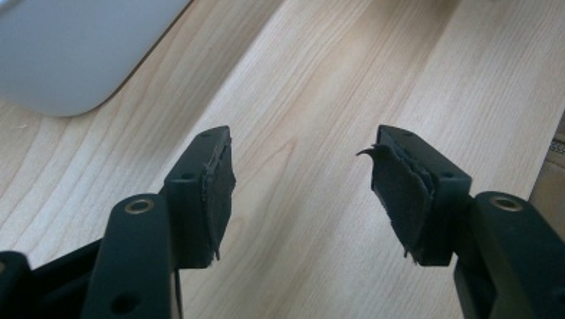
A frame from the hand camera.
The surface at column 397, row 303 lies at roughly one hundred fifty-three millimetres from the camera.
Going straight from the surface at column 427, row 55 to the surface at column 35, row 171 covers two hundred twenty-four millimetres.
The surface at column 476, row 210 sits sixty-nine millimetres from the camera.
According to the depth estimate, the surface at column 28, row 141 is one hundred fifty-nine millimetres from the camera.
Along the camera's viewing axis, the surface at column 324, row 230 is one hundred fifty-nine millimetres out.
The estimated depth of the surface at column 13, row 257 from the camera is sixty millimetres.
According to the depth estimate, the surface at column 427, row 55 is one hundred eighty-five millimetres from the camera.
